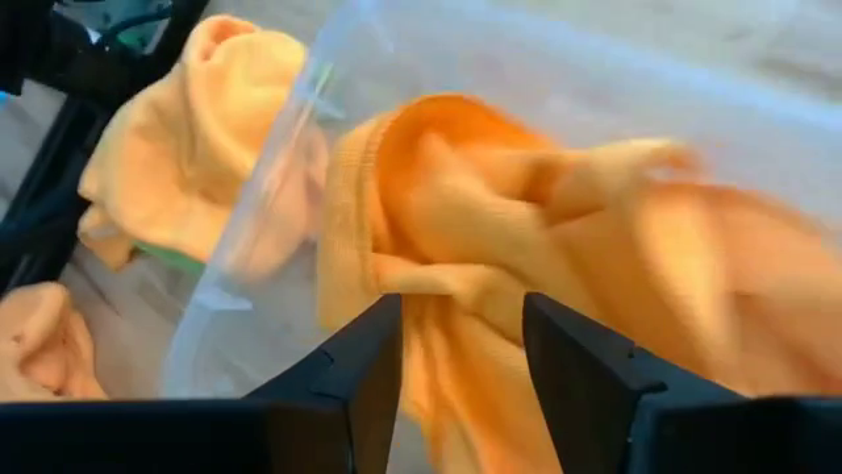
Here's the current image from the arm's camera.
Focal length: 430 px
How far is the orange cloth at column 553, row 237 laterally from where the fingertips are? Round it. right by 3 cm
how much further forward from fingertips to the orange cloth at column 553, row 237
Round it. 4 cm
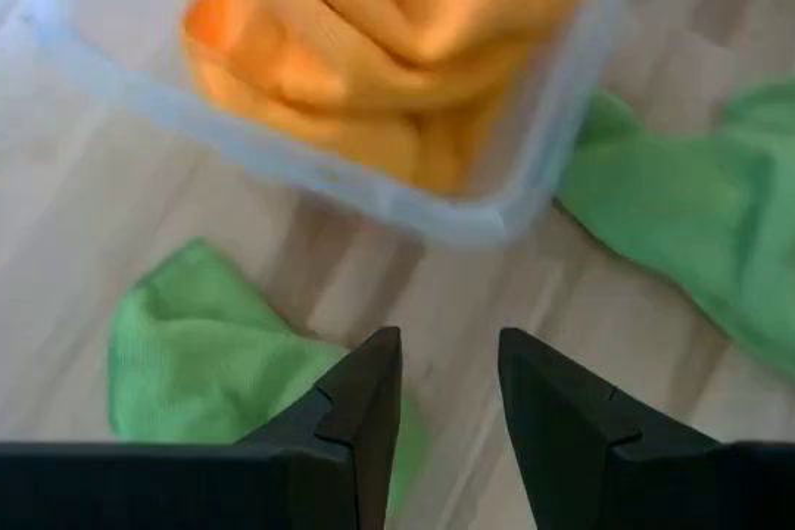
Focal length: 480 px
How far is the smaller green towel at column 211, row 361 laterally from where the fingertips are? Round it. left by 12 cm
how much further forward from fingertips to the smaller green towel at column 211, row 361
Round it. 12 cm
